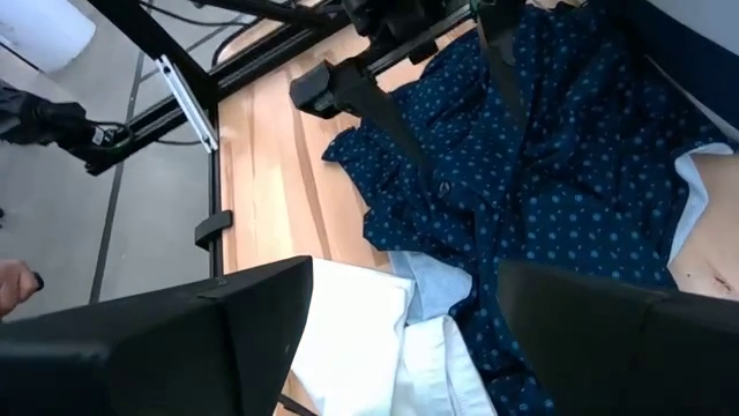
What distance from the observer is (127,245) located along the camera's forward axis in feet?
6.72

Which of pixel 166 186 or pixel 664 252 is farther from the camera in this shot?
pixel 166 186

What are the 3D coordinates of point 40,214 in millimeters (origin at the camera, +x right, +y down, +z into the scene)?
(-2341, 24, 2633)

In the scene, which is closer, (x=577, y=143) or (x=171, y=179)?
(x=577, y=143)

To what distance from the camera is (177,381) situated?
0.05 meters

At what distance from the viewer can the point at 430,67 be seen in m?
0.44

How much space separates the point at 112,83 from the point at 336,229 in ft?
12.24

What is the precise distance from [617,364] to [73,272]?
2.75 m

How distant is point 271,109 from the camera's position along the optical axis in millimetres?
570

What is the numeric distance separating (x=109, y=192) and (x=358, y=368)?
269.2cm

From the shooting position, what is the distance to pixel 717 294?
0.26 metres

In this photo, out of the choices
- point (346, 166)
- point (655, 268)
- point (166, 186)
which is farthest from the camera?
point (166, 186)

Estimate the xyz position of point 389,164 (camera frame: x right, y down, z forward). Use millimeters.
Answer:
(22, -51, 416)

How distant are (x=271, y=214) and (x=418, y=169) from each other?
0.21 metres

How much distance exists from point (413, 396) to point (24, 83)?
508.3 cm

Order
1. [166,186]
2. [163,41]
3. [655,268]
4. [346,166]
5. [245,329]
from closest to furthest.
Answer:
1. [245,329]
2. [655,268]
3. [346,166]
4. [163,41]
5. [166,186]

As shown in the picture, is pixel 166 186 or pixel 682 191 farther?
pixel 166 186

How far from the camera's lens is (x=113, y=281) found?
1955 millimetres

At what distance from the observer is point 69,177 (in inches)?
106.99

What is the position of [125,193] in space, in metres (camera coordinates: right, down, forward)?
(-1.526, -0.108, 2.314)

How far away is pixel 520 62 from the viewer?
13.54 inches

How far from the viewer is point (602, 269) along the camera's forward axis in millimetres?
259

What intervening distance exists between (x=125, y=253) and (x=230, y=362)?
93.20 inches
